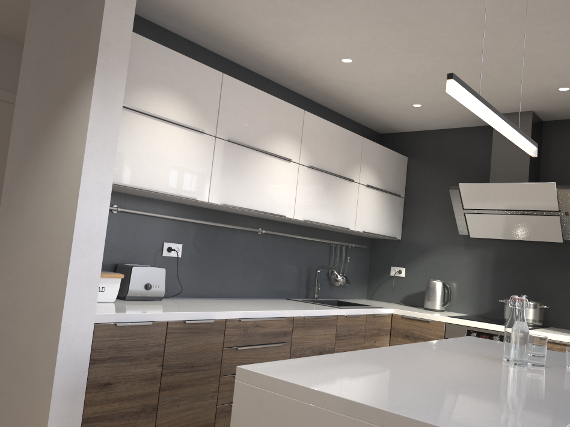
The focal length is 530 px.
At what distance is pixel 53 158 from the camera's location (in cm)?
240

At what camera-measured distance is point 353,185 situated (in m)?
4.38

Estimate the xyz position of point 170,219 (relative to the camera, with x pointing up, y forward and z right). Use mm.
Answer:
(-38, 3341, -720)

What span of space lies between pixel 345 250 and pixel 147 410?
2.74 m

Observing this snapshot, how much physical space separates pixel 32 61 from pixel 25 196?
2.29 ft

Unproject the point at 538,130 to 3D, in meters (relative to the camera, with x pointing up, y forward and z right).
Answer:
(0.67, 4.29, 2.03)

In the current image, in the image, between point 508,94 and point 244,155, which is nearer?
point 244,155

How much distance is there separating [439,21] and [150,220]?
1.98 metres

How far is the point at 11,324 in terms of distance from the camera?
2.45 m

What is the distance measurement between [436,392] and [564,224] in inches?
122

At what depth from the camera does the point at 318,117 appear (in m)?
3.98

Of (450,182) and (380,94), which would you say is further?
(450,182)

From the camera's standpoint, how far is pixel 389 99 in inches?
166

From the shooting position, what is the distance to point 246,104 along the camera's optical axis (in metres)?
3.39

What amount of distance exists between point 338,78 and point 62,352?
8.62ft

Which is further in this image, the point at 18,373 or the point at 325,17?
the point at 325,17

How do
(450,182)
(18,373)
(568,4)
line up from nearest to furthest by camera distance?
(18,373), (568,4), (450,182)

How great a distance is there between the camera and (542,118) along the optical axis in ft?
14.2

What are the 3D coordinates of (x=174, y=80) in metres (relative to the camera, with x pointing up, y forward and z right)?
(0.73, 2.94, -0.61)

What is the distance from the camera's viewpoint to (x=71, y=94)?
237cm

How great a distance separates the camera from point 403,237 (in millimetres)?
5044

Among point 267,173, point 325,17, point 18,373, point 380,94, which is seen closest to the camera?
point 18,373

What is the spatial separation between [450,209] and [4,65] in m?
3.74
